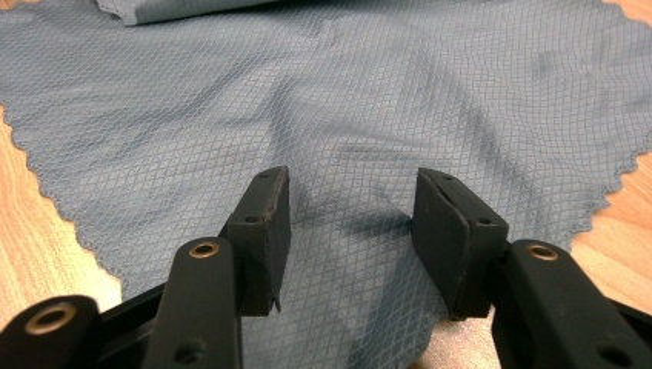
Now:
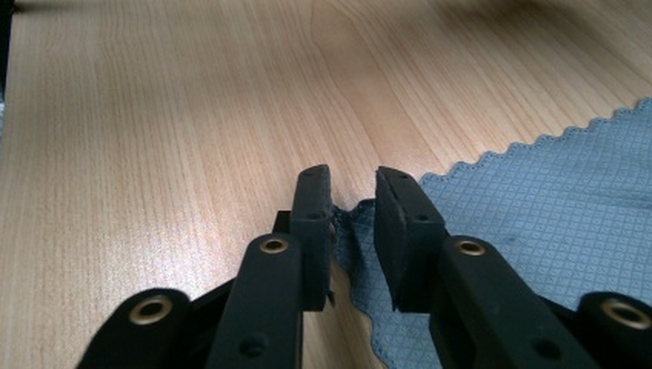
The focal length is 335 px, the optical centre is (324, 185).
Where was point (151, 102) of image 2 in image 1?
out of view
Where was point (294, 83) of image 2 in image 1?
out of view
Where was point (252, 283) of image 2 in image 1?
on the gripper
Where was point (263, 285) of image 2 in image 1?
on the gripper
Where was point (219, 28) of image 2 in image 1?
out of view
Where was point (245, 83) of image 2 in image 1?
out of view
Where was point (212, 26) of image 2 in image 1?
out of view
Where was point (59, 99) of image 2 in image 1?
out of view
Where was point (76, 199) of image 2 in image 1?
out of view
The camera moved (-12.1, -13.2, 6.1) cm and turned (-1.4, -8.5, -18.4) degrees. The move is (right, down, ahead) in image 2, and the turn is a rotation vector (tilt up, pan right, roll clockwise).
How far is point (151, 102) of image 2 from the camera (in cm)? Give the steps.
Same point in image 1: out of view, so can't triangulate
Estimated depth ≈ 13.5 cm
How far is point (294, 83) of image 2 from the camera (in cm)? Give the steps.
Same point in image 1: out of view, so can't triangulate
Estimated depth ≈ 14.3 cm
